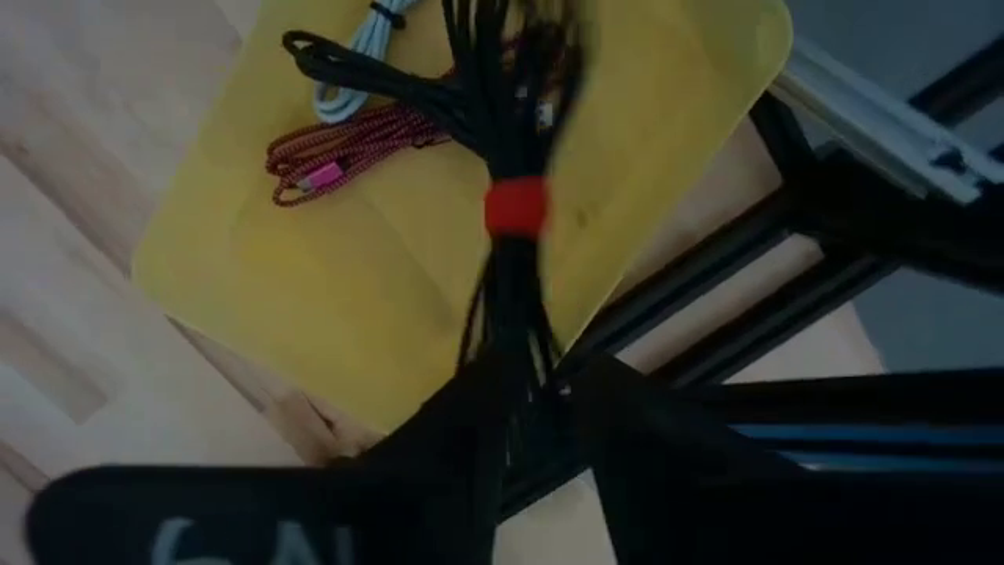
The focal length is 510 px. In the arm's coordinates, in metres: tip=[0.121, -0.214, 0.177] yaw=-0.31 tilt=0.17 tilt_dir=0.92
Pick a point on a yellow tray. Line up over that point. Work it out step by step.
Yellow tray: pixel (659, 127)
Going straight down, the gripper lands at: (505, 257)
Error right in the picture ≈ 0.086 m
Error up in the picture ≈ 0.073 m
Picture right, in the arm's axes = (cos(yaw), sin(yaw)) = (cos(-0.31), sin(-0.31)) = (0.952, -0.305)
Picture up, in the arm's axes = (-sin(yaw), cos(yaw)) = (0.305, 0.952)
Move = error right × picture right + error up × picture up = 0.086 × (0.952, -0.305) + 0.073 × (0.305, 0.952) = (0.104, 0.043) m
New position = tip + move = (0.121, -0.214) + (0.104, 0.043) = (0.225, -0.171) m
Distance to move = √(0.104² + 0.043²) = 0.113 m
Lined up already (within 0.02 m)? 0.113 ≥ 0.02, so no
